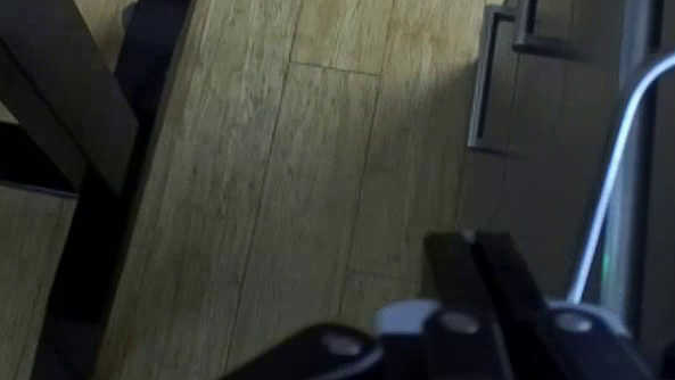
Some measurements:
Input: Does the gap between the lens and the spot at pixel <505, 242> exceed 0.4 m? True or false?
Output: False
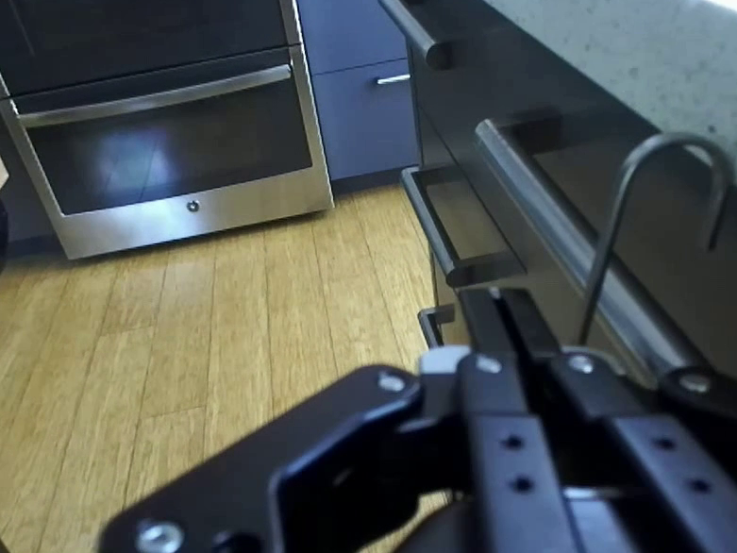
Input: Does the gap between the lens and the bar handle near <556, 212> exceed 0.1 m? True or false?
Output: True
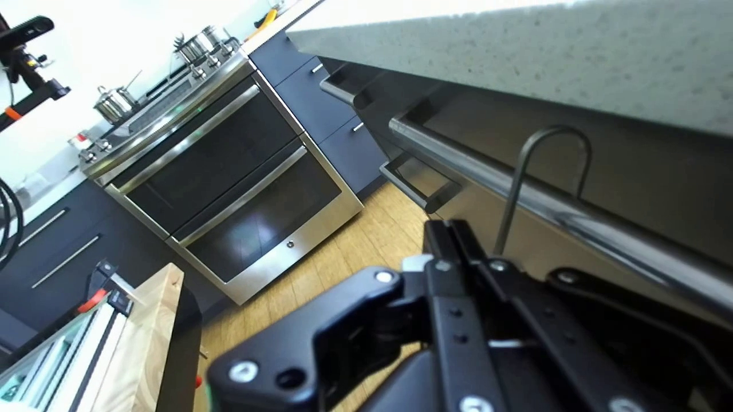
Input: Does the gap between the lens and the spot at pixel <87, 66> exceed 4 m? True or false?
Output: False
